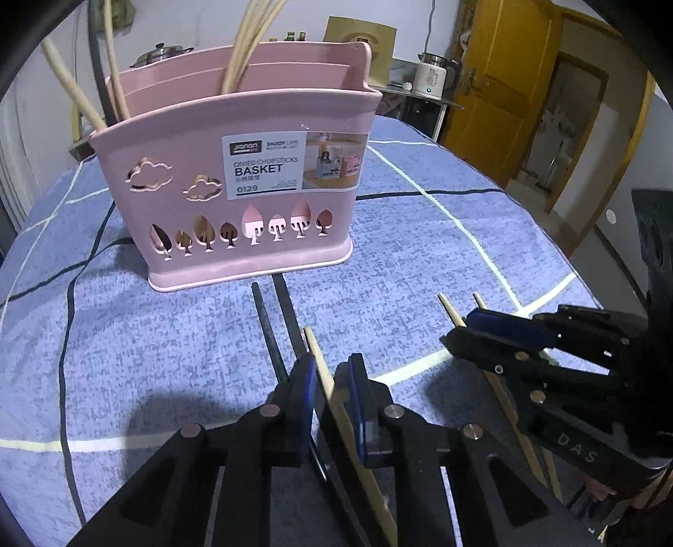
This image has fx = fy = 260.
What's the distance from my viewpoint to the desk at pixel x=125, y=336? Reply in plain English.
The distance between the lens and the desk at pixel x=125, y=336 is 11.6 cm.
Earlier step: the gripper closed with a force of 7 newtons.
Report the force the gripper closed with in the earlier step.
7 newtons
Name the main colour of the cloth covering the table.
Blue
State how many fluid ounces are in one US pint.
There are 16 US fluid ounces in one US pint.
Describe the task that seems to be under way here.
Chopsticks seem to be getting picked up from the table and sorted into a holder.
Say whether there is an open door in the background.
Yes, a door stands open in the background.
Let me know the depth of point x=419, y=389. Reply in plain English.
Point x=419, y=389 lies at roughly 12.4 cm from the camera.
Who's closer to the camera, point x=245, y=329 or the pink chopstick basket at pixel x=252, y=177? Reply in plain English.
Between point x=245, y=329 and the pink chopstick basket at pixel x=252, y=177, the one that comes first in depth is the pink chopstick basket at pixel x=252, y=177.
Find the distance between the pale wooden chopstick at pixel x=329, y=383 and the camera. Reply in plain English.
The distance between the lens and the pale wooden chopstick at pixel x=329, y=383 is 12.2 cm.
